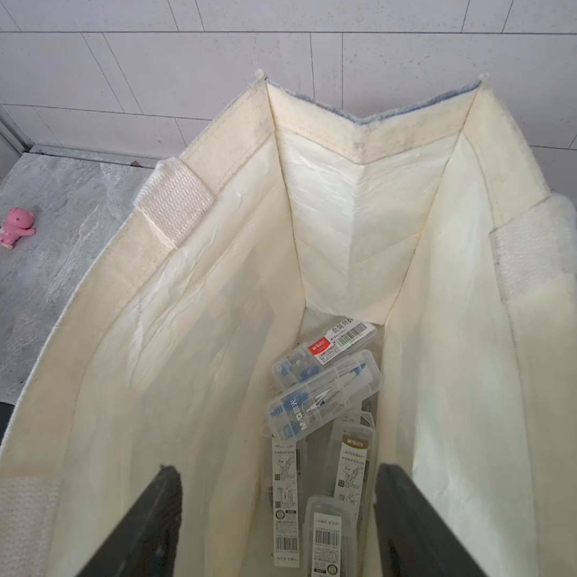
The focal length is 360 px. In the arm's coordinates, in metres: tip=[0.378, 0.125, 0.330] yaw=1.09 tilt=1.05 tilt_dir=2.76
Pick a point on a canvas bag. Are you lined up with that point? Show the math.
Canvas bag: pixel (393, 220)
Spot straight below the gripper: (330, 513)
Offset right in the picture ≈ 0.067 m
Offset up in the picture ≈ 0.172 m
Picture right, in the arm's axes = (cos(yaw), sin(yaw)) = (cos(1.09), sin(1.09)) = (0.462, 0.887)
Picture up, in the arm's axes = (-sin(yaw), cos(yaw)) = (-0.887, 0.462)
Move = offset right · picture right + offset up · picture up = 0.067 · (0.462, 0.887) + 0.172 · (-0.887, 0.462) = (-0.122, 0.139) m
Target = tip + move = (0.378, 0.125) + (-0.122, 0.139) = (0.256, 0.264) m
Length of the move = √((-0.122)² + 0.139²) = 0.185 m
Lined up (within 0.02 m)? 0.185 ≥ 0.02, so no
